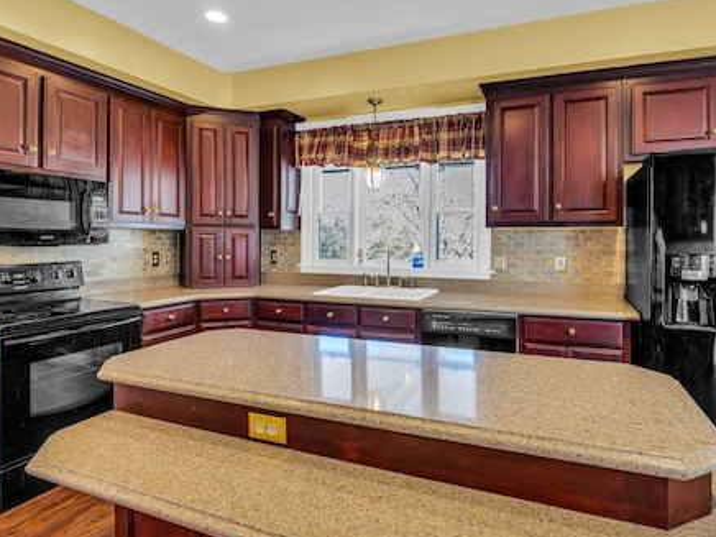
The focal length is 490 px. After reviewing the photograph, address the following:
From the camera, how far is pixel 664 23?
2516mm

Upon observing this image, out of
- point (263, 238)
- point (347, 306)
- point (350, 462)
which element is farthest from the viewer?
point (263, 238)

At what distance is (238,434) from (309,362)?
32 cm

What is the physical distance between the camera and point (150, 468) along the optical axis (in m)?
1.14

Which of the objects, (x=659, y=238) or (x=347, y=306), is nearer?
(x=659, y=238)

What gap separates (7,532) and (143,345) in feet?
3.60

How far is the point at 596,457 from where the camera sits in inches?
35.5

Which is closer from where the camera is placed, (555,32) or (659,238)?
(659,238)

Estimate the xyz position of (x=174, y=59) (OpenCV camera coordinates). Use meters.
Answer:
(-1.27, -1.45, 3.38)

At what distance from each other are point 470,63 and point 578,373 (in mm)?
2234

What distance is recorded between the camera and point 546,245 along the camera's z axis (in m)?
3.32

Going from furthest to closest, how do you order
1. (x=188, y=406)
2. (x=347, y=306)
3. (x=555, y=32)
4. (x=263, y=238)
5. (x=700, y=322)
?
(x=263, y=238)
(x=347, y=306)
(x=555, y=32)
(x=700, y=322)
(x=188, y=406)

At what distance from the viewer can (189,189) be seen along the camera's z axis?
374 cm

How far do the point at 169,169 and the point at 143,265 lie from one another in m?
0.76

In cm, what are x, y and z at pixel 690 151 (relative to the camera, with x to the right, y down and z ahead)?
(157, -55, 221)

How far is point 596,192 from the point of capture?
2.87 metres

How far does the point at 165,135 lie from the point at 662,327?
3403 mm

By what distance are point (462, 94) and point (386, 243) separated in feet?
4.17

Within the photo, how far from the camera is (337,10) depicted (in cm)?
272

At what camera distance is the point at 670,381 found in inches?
51.5

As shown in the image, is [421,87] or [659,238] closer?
[659,238]

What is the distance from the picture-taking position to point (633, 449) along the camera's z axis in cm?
90

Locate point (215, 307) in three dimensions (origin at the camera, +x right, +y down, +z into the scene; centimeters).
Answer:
(-101, 28, 358)
